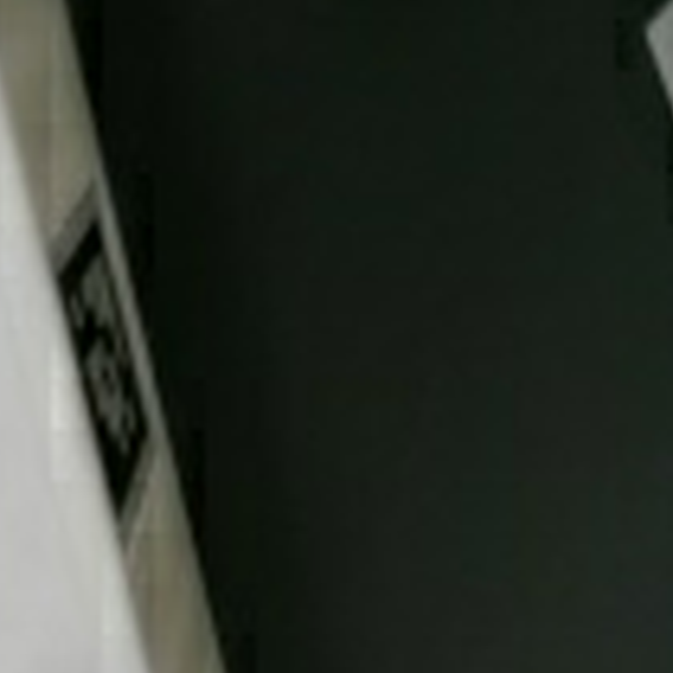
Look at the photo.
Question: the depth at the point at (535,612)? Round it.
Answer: Looks like 16 cm.

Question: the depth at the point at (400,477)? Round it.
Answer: Looks like 16 cm.

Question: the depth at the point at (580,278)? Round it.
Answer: Looks like 15 cm.

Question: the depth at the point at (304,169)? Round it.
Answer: Looks like 15 cm.

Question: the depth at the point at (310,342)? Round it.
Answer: Looks like 16 cm.

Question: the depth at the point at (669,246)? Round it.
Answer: Looks like 15 cm.

